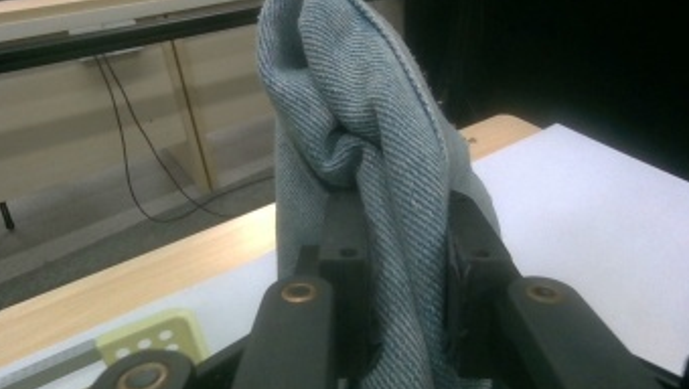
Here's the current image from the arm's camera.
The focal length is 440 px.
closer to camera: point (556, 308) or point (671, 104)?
point (556, 308)

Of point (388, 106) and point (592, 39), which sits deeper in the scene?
point (592, 39)

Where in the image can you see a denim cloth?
(371, 144)

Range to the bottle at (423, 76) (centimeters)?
not in this picture

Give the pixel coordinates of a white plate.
no white plate visible

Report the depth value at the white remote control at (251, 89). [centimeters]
can't see any white remote control

